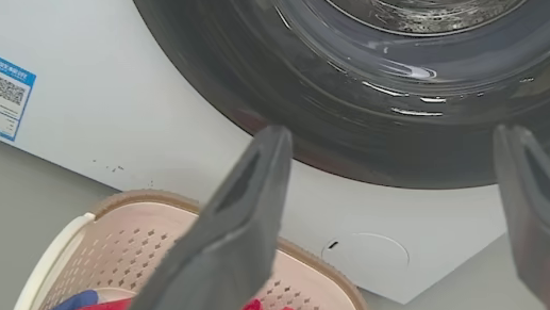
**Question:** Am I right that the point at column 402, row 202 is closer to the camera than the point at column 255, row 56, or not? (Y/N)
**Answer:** N

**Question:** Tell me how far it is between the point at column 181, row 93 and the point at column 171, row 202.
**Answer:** 0.106 m

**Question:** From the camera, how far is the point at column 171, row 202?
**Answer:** 0.537 m

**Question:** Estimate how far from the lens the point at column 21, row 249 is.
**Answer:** 0.605 m

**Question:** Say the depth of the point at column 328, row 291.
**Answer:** 0.577 m

